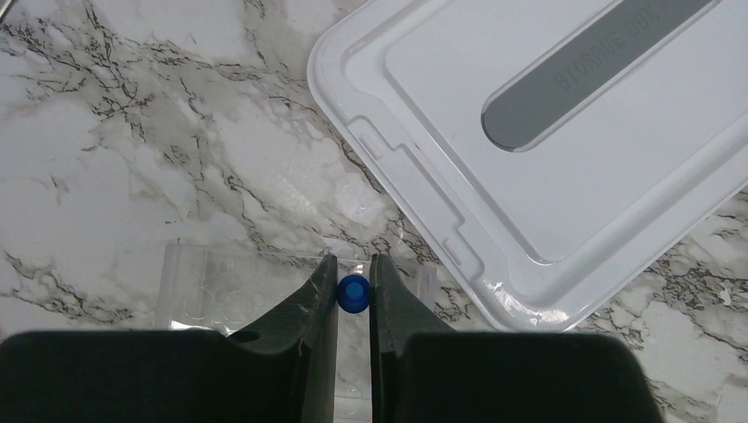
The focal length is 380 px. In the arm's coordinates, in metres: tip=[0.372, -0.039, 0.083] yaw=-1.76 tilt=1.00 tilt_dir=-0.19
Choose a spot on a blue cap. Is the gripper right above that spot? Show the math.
Blue cap: pixel (354, 284)
Spot straight below the gripper: (362, 265)
Gap right in the picture ≈ -0.001 m
Gap up in the picture ≈ -0.006 m
Picture right, in the arm's axes = (cos(yaw), sin(yaw)) = (cos(-1.76), sin(-1.76)) = (-0.188, -0.982)
Picture up, in the arm's axes = (-sin(yaw), cos(yaw)) = (0.982, -0.188)
Move = gap right · picture right + gap up · picture up = -0.001 · (-0.188, -0.982) + (-0.006) · (0.982, -0.188) = (-0.006, 0.002) m
Target = tip + move = (0.372, -0.039) + (-0.006, 0.002) = (0.366, -0.037) m
Length of the move = √((-0.006)² + 0.002²) = 0.006 m
Lined up (within 0.02 m)? 0.006 < 0.02, so yes
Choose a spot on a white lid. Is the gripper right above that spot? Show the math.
White lid: pixel (541, 116)
Spot straight below the gripper: (362, 265)
Gap right in the picture ≈ 0.100 m
Gap up in the picture ≈ 0.081 m
Picture right, in the arm's axes = (cos(yaw), sin(yaw)) = (cos(-1.76), sin(-1.76)) = (-0.188, -0.982)
Picture up, in the arm's axes = (-sin(yaw), cos(yaw)) = (0.982, -0.188)
Move = gap right · picture right + gap up · picture up = 0.100 · (-0.188, -0.982) + 0.081 · (0.982, -0.188) = (0.061, -0.113) m
Target = tip + move = (0.372, -0.039) + (0.061, -0.113) = (0.433, -0.152) m
Length of the move = √(0.061² + (-0.113)²) = 0.128 m
Lined up (within 0.02 m)? 0.128 ≥ 0.02, so no
